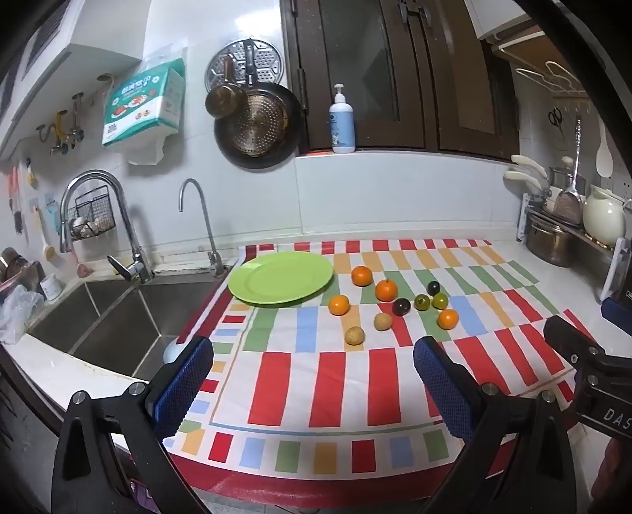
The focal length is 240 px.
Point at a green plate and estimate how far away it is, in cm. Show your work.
Position in the image: (281, 277)
Endpoints: (228, 285), (332, 270)
Apparent size = sqrt((332 - 228)^2 + (285 - 270)^2) = 105 px
True size: about 21.8 cm
Distance = focal length * true size / apparent size = 240 * 21.8 / 105 = 49.8 cm
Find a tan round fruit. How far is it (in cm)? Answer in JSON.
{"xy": [354, 336], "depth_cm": 32.1}
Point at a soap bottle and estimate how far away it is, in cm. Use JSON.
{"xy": [341, 113], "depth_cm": 50.2}
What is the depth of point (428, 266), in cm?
51.0
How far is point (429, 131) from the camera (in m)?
0.560
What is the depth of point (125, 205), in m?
0.519
